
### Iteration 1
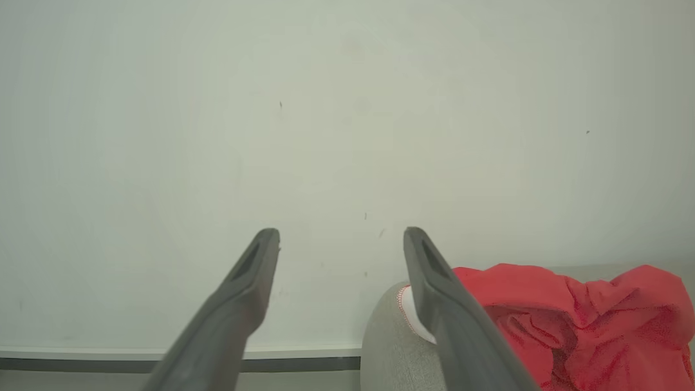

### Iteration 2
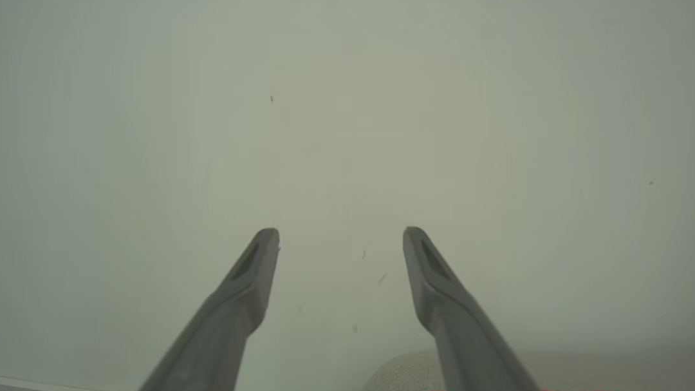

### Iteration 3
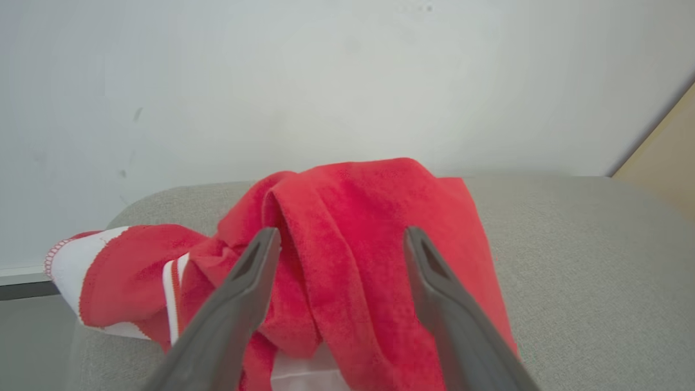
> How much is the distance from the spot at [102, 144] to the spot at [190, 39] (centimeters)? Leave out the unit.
18.0
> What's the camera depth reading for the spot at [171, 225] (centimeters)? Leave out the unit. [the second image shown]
45.1
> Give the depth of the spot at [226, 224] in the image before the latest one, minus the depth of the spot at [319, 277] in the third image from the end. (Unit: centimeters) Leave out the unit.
-17.8
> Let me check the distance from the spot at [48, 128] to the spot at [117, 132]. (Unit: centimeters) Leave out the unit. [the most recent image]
7.3
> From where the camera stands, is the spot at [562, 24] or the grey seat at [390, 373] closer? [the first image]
grey seat at [390, 373]
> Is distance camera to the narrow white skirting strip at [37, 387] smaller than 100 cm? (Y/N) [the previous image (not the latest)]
Y
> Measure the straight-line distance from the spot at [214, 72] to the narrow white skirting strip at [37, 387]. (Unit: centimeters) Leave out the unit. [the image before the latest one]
62.4
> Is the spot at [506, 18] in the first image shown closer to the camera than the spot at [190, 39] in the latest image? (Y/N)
N
